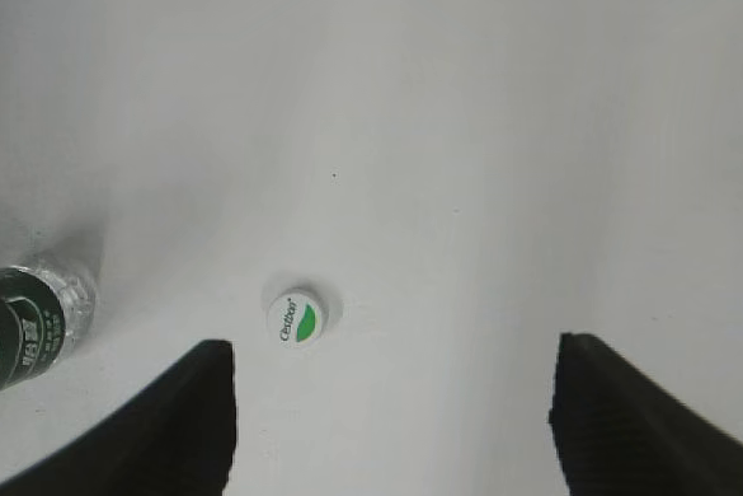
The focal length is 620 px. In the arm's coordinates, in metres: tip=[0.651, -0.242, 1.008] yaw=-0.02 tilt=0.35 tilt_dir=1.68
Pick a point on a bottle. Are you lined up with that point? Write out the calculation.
Bottle: pixel (47, 293)
Going straight down, the gripper lands at: (409, 268)
Offset right in the image ≈ -0.186 m
Offset up in the image ≈ -0.011 m
Image right, in the arm's axes = (cos(yaw), sin(yaw)) = (cos(-0.02), sin(-0.02)) = (1.000, -0.020)
Image up, in the arm's axes = (-sin(yaw), cos(yaw)) = (0.020, 1.000)
Move = offset right × image right + offset up × image up = -0.186 × (1.000, -0.020) + (-0.011) × (0.020, 1.000) = (-0.186, -0.007) m
Target = tip + move = (0.651, -0.242) + (-0.186, -0.007) = (0.465, -0.249) m
Distance to move = √((-0.186)² + (-0.007)²) = 0.186 m
Lined up (within 0.02 m)? 0.186 ≥ 0.02, so no
